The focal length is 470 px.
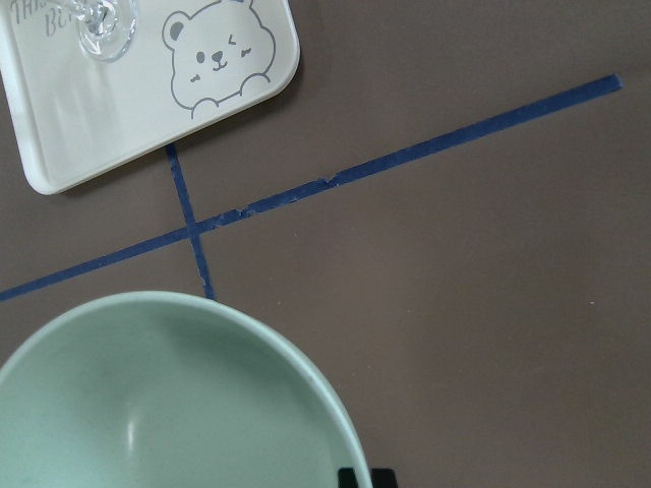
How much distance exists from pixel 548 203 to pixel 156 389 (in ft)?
0.814

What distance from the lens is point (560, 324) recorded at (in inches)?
11.69

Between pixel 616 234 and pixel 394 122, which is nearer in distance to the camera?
pixel 616 234

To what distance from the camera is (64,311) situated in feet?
1.545

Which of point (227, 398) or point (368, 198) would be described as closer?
point (227, 398)

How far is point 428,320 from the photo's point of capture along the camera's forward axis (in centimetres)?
33.0

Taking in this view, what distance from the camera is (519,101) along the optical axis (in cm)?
29.8

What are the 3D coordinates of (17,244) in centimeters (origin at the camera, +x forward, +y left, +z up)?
(49.4, 32.5, -0.2)

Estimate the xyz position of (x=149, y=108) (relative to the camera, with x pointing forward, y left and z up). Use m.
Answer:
(0.411, 0.155, 0.118)

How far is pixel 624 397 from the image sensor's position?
0.286 meters

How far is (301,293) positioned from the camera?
0.367 m

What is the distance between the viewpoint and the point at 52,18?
0.451 meters

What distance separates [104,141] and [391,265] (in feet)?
0.953

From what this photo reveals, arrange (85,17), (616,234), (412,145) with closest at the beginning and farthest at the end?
(616,234) < (412,145) < (85,17)

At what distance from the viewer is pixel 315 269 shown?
0.361m

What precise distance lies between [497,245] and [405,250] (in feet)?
0.203

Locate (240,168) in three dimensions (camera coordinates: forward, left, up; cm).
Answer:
(38.1, 7.0, 6.0)

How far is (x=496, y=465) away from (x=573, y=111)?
0.236 metres

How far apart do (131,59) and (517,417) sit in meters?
0.421

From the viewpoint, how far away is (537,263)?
0.300 metres

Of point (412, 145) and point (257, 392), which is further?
point (412, 145)

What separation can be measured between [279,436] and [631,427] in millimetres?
232

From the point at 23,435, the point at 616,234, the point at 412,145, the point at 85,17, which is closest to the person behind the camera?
the point at 23,435
